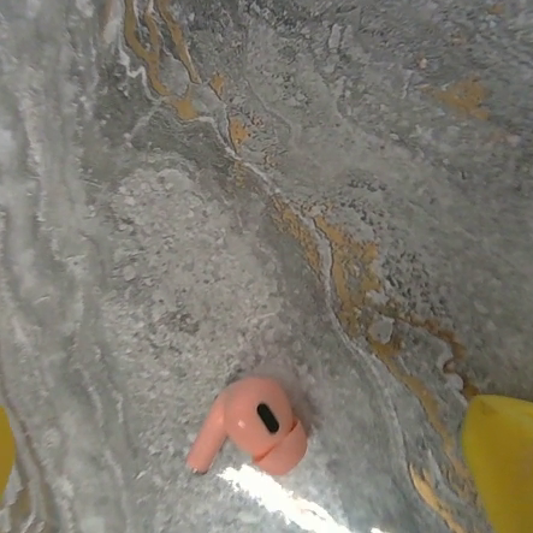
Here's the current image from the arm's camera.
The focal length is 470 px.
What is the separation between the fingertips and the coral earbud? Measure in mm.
roughly 5 millimetres
